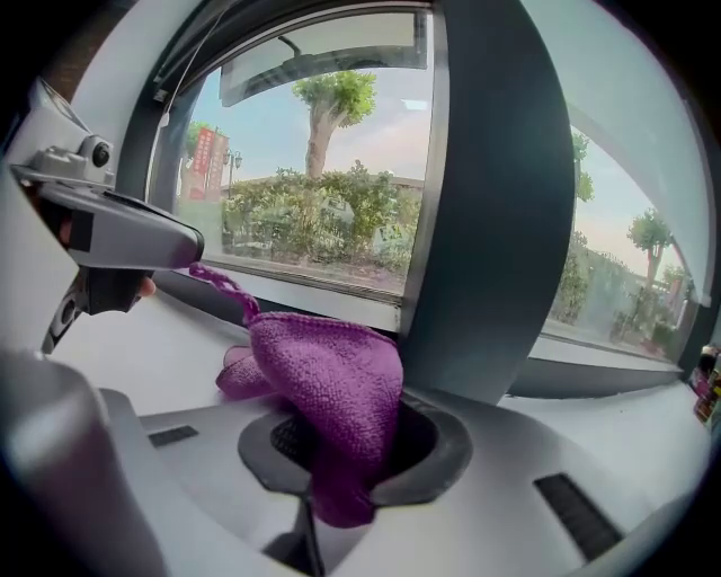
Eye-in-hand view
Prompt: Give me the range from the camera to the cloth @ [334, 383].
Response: 2.7 inches

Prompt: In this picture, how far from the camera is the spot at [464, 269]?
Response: 2.7 inches

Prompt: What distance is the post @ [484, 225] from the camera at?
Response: 2.4 inches

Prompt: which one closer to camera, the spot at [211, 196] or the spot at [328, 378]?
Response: The spot at [328, 378]

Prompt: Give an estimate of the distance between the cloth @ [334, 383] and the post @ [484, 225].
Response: 3.8 inches

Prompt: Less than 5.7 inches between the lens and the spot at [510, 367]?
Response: Yes

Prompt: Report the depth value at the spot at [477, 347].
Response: 3.0 inches

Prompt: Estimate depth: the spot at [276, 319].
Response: 3.2 inches

